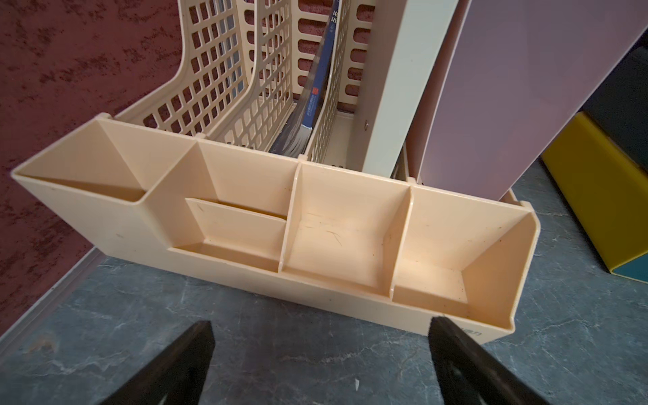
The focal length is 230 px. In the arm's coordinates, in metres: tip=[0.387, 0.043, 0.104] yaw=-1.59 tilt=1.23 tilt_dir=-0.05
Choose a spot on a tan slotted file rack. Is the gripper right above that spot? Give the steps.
Tan slotted file rack: pixel (245, 280)
Spot straight below the gripper: (308, 371)
Offset right in the image ≈ -0.053 m
Offset up in the image ≈ 0.050 m
Image right, in the arm's axes = (cos(yaw), sin(yaw)) = (cos(-1.59), sin(-1.59)) = (-0.019, -1.000)
Image up, in the arm's axes = (-sin(yaw), cos(yaw)) = (1.000, -0.019)
Move = offset right × image right + offset up × image up = -0.053 × (-0.019, -1.000) + 0.050 × (1.000, -0.019) = (0.051, 0.052) m
Goal = tip + move = (0.387, 0.043) + (0.051, 0.052) = (0.438, 0.095) m
Distance to move = √(0.051² + 0.052²) = 0.073 m
Lined up (within 0.02 m)? 0.073 ≥ 0.02, so no
